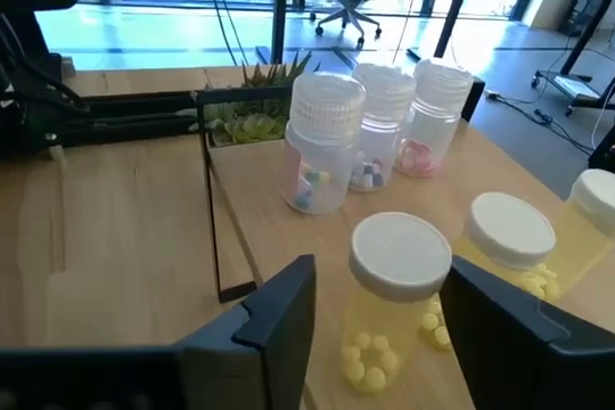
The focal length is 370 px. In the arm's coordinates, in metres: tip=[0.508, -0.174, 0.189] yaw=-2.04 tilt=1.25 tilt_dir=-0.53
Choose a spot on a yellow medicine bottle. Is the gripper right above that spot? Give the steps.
Yellow medicine bottle: pixel (400, 261)
Going straight down, the gripper lands at: (384, 268)
Gap right in the picture: about 0.000 m
Gap up in the picture: about -0.010 m
Picture right, in the arm's axes = (cos(yaw), sin(yaw)) = (cos(-2.04), sin(-2.04)) = (-0.452, -0.892)
Picture up, in the arm's axes = (-sin(yaw), cos(yaw)) = (0.892, -0.452)
Move = gap right * picture right + gap up * picture up = 0.000 * (-0.452, -0.892) + (-0.010) * (0.892, -0.452) = (-0.009, 0.005) m
Target = tip + move = (0.508, -0.174) + (-0.009, 0.005) = (0.499, -0.169) m
Distance to move = sqrt((-0.009)^2 + 0.005^2) = 0.010 m
Lined up (within 0.02 m)? 0.010 < 0.02, so yes
